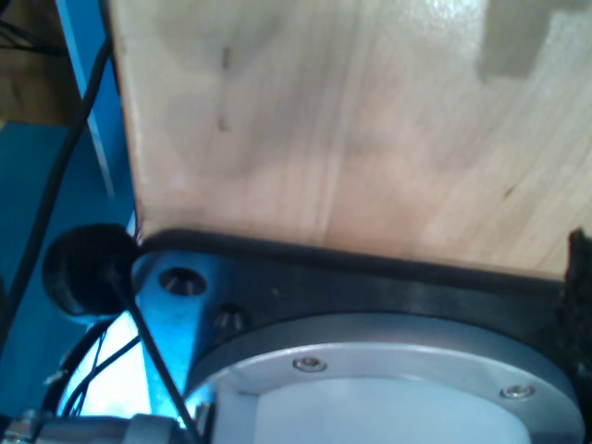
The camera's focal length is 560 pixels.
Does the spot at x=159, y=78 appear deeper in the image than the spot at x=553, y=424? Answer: No.
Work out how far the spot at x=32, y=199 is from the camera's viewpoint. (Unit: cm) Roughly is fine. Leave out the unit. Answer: 124
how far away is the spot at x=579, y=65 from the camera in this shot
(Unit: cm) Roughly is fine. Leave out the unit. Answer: 9
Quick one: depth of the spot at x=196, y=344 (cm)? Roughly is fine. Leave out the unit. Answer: 15
